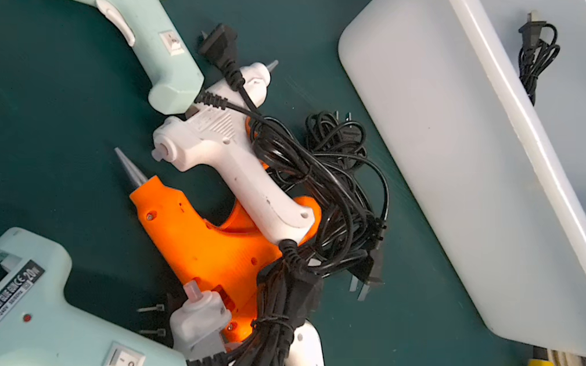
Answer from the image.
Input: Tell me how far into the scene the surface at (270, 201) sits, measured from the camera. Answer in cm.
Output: It's 21.8 cm away.
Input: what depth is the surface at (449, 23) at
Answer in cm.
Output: Around 28.0 cm.
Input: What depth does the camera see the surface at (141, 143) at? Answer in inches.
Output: Around 8.8 in.
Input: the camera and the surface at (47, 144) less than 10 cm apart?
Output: No
